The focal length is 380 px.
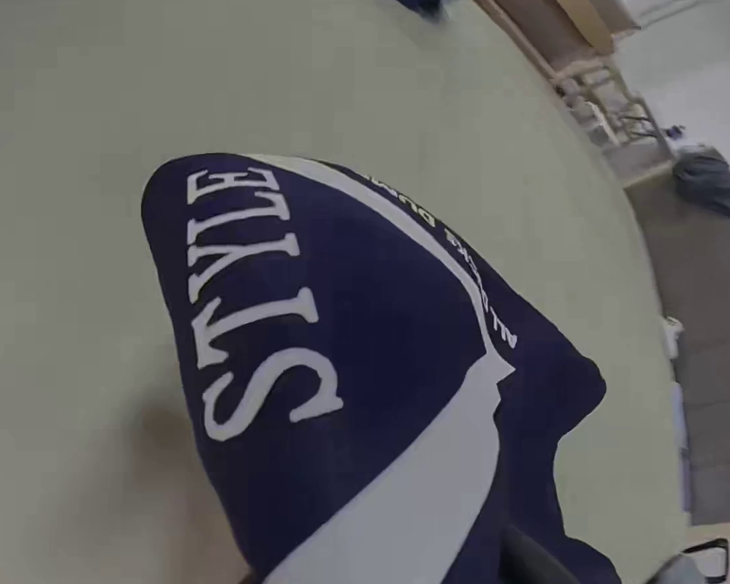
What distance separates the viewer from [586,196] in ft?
2.068

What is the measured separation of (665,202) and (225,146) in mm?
1337

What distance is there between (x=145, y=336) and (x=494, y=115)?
481mm

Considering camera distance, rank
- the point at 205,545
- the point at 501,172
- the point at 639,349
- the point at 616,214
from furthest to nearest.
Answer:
the point at 616,214 → the point at 639,349 → the point at 501,172 → the point at 205,545

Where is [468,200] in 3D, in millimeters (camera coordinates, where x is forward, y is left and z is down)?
(322, -90, -83)

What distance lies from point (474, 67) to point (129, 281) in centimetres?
54.5

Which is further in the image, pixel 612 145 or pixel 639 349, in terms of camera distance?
pixel 612 145

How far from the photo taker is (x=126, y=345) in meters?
0.145

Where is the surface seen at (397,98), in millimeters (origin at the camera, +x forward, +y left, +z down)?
(318, -25, -177)

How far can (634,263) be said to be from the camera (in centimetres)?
73.9

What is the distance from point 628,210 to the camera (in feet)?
3.234

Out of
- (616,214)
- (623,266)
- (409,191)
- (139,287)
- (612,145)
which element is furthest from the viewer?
(612,145)

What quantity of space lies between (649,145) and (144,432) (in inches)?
129.67

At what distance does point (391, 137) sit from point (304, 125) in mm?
79

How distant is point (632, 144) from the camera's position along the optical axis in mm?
2369

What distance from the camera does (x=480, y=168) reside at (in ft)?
1.183

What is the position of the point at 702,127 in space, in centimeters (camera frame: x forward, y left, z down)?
(197.3, -251.8, -143.2)

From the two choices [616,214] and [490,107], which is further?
[616,214]

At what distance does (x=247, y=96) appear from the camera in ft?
0.712

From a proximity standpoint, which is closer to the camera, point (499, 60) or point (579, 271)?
point (579, 271)

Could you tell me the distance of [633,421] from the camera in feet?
1.396

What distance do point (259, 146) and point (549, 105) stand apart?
0.815 meters

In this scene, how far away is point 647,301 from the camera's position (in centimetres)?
71.7
